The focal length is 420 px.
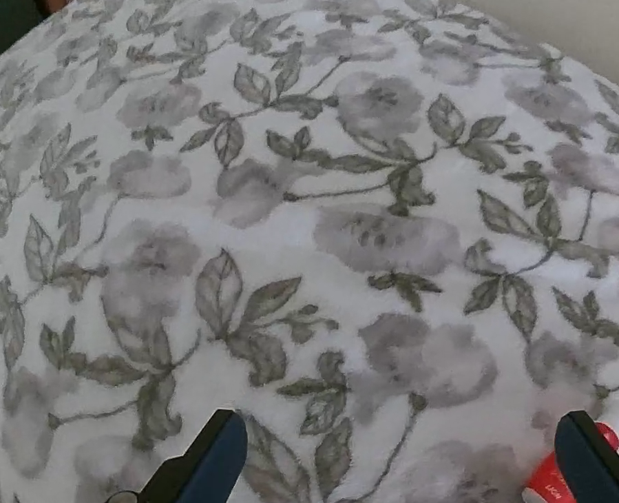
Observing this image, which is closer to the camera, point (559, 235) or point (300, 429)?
point (300, 429)

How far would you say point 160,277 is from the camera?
0.743 ft

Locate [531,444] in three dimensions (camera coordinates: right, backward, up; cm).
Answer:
(10.4, -16.7, -9.2)

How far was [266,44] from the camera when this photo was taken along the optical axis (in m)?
0.335

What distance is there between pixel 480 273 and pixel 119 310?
0.654ft

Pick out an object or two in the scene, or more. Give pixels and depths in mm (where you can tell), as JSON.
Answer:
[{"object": "bedspread", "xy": [332, 241], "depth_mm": 223}, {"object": "bottle", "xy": [552, 484]}]

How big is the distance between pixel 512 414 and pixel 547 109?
0.235 meters

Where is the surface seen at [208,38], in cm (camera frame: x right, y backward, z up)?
(-10.1, -34.9, 19.5)

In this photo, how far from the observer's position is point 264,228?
0.229 metres

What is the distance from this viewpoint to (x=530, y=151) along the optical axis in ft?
0.846

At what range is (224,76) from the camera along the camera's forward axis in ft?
1.032

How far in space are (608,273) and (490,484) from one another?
0.453 ft

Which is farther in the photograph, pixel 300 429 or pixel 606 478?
pixel 300 429

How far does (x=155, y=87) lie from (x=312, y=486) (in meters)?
0.311

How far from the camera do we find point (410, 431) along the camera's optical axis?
0.178 meters

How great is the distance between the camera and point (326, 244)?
0.223 meters

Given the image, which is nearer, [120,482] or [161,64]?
[120,482]

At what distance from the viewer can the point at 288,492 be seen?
16.8 cm
